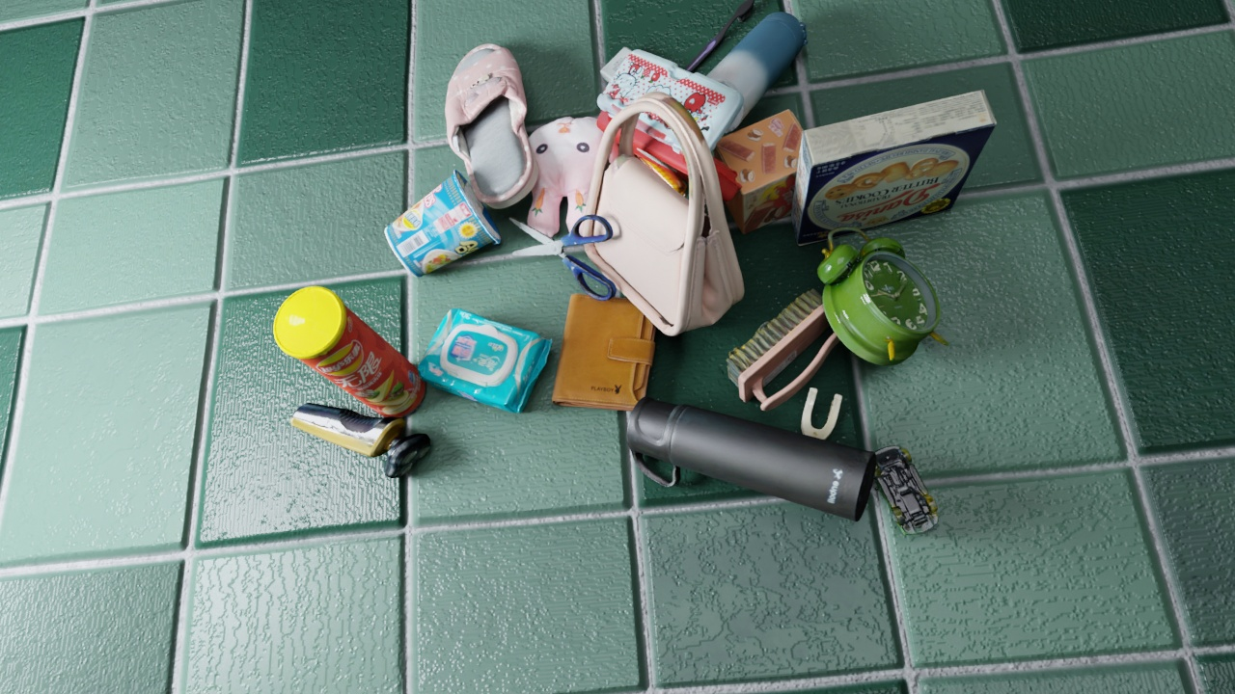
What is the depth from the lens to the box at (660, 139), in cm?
97.3
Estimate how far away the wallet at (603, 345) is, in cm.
98.6
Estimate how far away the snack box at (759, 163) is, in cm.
100.2
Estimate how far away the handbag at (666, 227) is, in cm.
91.6
